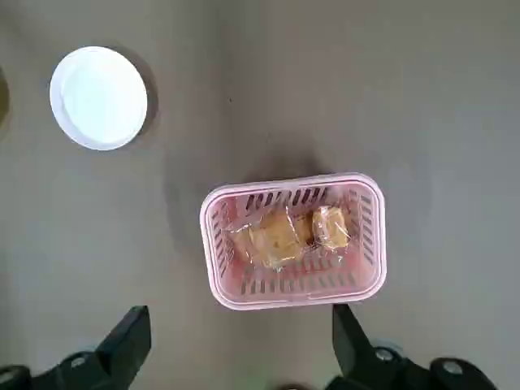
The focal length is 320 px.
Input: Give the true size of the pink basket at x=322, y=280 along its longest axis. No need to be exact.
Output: At its longest, the pink basket at x=322, y=280 measures roughly 0.27 metres.
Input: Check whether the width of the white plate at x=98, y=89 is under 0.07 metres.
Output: no
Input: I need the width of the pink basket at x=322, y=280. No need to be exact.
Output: The pink basket at x=322, y=280 measures 0.19 metres across.
